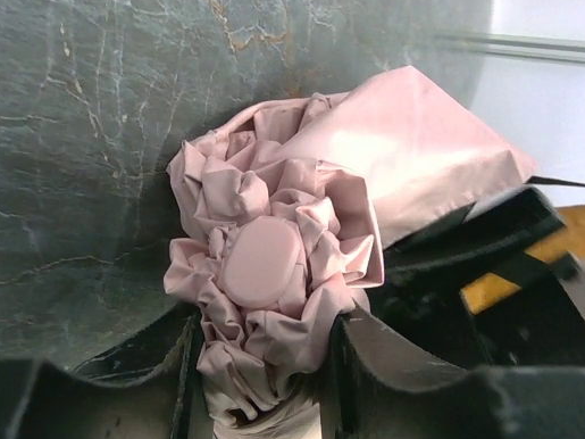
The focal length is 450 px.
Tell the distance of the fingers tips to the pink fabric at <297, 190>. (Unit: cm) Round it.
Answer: 4 cm
